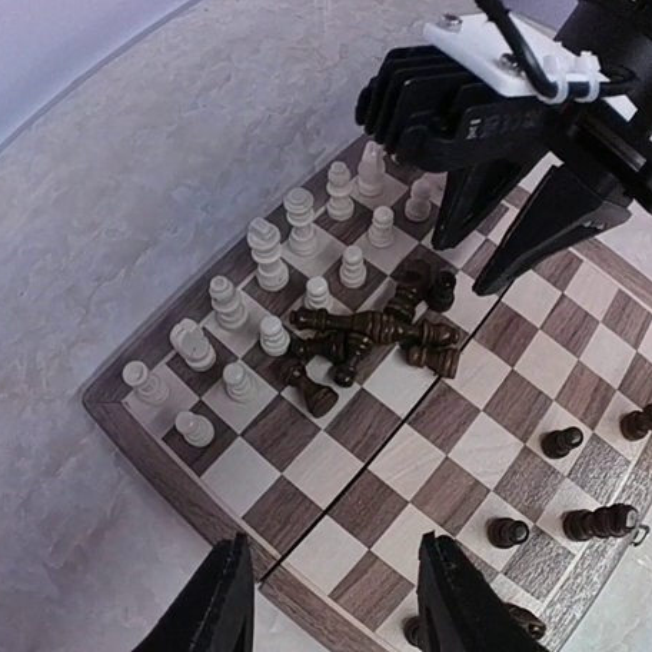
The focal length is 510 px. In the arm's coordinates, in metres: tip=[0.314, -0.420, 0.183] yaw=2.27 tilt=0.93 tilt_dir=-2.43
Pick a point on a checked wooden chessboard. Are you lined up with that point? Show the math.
Checked wooden chessboard: at (419, 452)
Spot straight below the gripper: (338, 554)
Gap right in the image ≈ 0.042 m
Gap up in the image ≈ 0.050 m
Image right, in the arm's axes = (cos(yaw), sin(yaw)) = (cos(2.27), sin(2.27)) = (-0.644, 0.765)
Image up, in the arm's axes = (-sin(yaw), cos(yaw)) = (-0.765, -0.644)
Move = gap right · image right + gap up · image up = 0.042 · (-0.644, 0.765) + 0.050 · (-0.765, -0.644) = (-0.065, 0.000) m
Goal = tip + move = (0.314, -0.420) + (-0.065, 0.000) = (0.249, -0.420) m
Distance to move = √((-0.065)² + 0.000²) = 0.065 m
Lined up (within 0.02 m)? 0.065 ≥ 0.02, so no
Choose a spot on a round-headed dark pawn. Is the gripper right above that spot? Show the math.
Round-headed dark pawn: at (508, 534)
Spot straight below the gripper: (338, 554)
Gap right in the image ≈ 0.081 m
Gap up in the image ≈ 0.003 m
Image right, in the arm's axes = (cos(yaw), sin(yaw)) = (cos(2.27), sin(2.27)) = (-0.644, 0.765)
Image up, in the arm's axes = (-sin(yaw), cos(yaw)) = (-0.765, -0.644)
Move = gap right · image right + gap up · image up = 0.081 · (-0.644, 0.765) + 0.003 · (-0.765, -0.644) = (-0.054, 0.060) m
Goal = tip + move = (0.314, -0.420) + (-0.054, 0.060) = (0.260, -0.360) m
Distance to move = √((-0.054)² + 0.060²) = 0.081 m
Lined up (within 0.02 m)? 0.081 ≥ 0.02, so no
